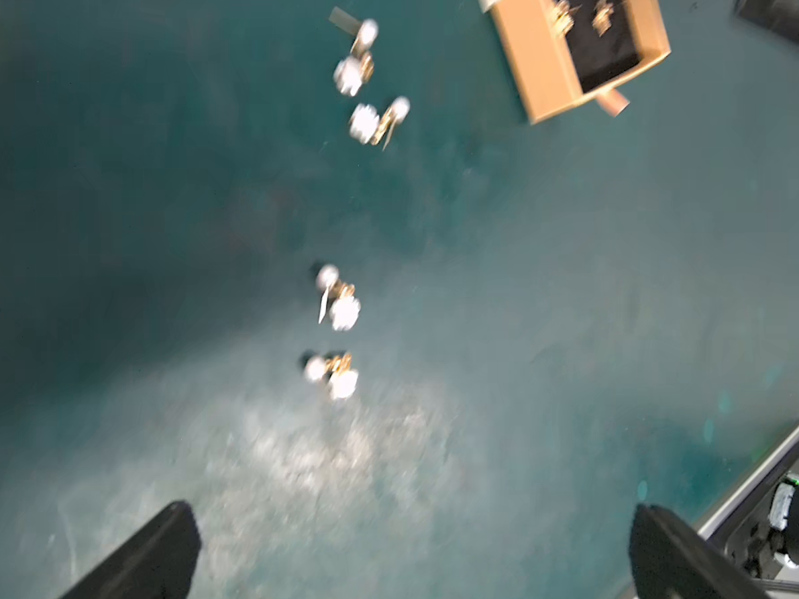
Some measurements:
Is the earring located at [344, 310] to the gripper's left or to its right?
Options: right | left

left

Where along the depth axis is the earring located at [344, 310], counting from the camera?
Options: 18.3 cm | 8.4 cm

18.3 cm

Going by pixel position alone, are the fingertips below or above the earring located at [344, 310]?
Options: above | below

below

